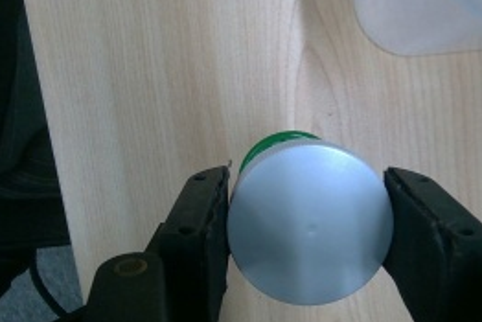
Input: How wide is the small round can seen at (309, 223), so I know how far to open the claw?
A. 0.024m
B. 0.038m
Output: B
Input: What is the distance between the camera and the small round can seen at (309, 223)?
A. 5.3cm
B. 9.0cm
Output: B
